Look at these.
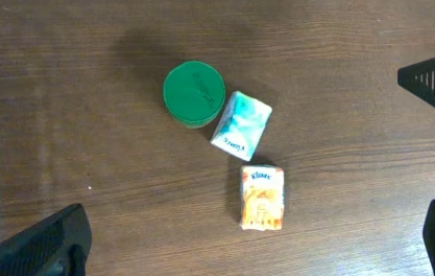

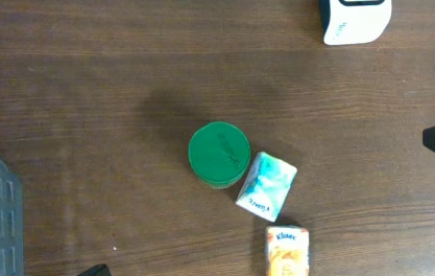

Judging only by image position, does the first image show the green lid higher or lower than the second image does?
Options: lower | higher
higher
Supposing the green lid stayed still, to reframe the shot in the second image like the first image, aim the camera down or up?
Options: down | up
down
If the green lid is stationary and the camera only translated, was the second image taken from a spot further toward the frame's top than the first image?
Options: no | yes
yes
